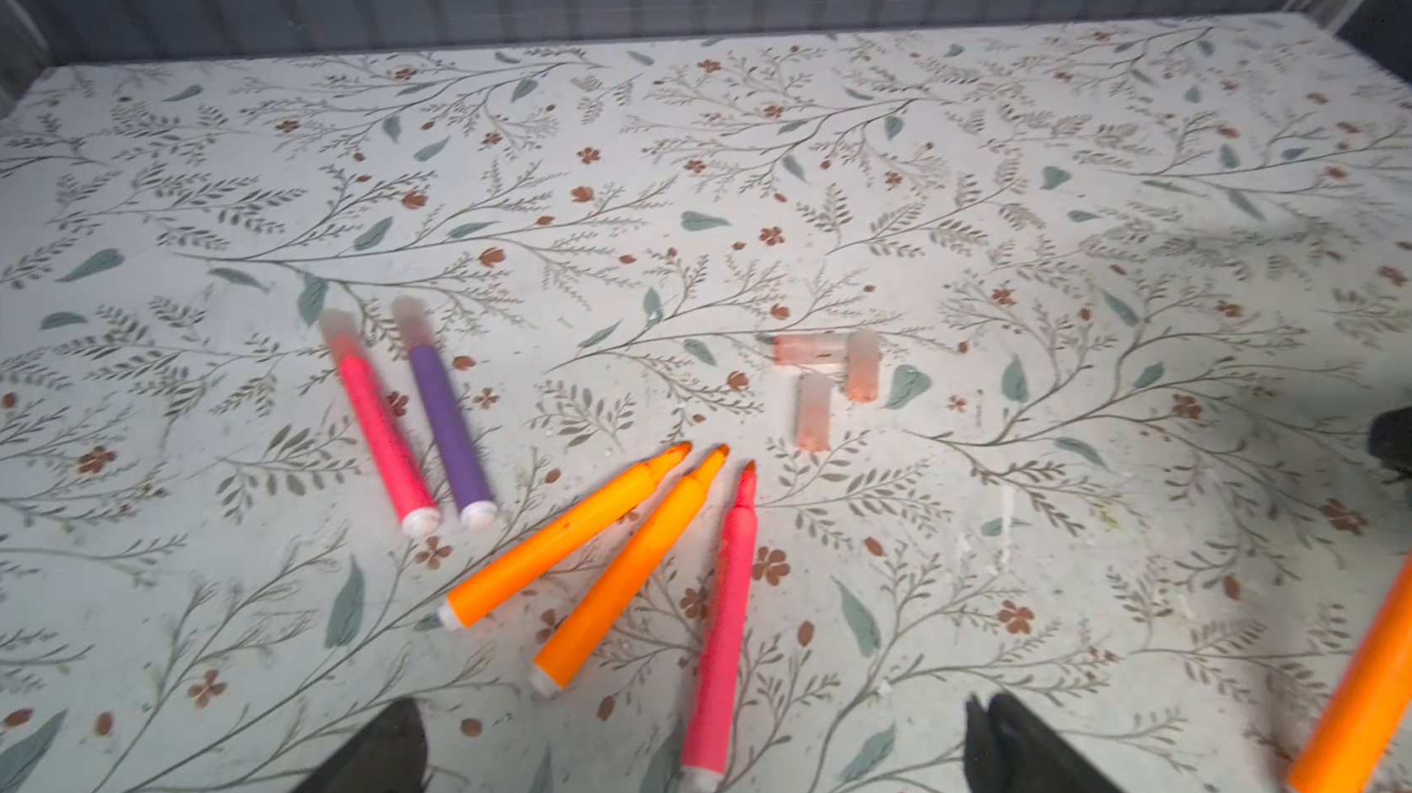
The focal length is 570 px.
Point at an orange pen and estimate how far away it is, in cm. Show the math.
Location: (578, 634)
Edges: (538, 690), (723, 446)
Apparent size = sqrt((723 - 538)^2 + (690 - 446)^2) = 306 px
True size: about 11.9 cm
Depth = focal length * true size / apparent size = 570 * 11.9 / 306 = 22.2 cm
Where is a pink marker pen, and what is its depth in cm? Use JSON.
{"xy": [394, 460], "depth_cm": 24.8}
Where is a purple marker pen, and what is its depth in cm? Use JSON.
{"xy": [473, 495], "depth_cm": 24.2}
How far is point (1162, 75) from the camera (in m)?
0.483
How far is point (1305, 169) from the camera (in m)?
0.419
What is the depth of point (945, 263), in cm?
35.1
